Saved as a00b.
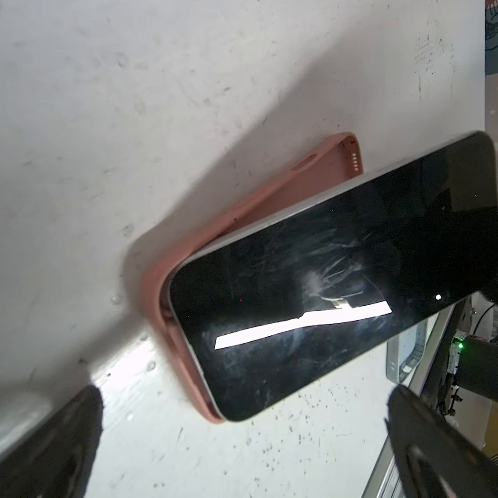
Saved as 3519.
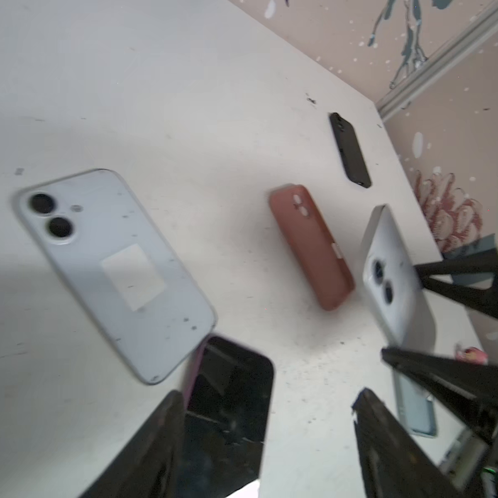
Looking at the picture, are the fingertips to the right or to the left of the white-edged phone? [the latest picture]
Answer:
right
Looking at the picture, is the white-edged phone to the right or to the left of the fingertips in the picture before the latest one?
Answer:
right
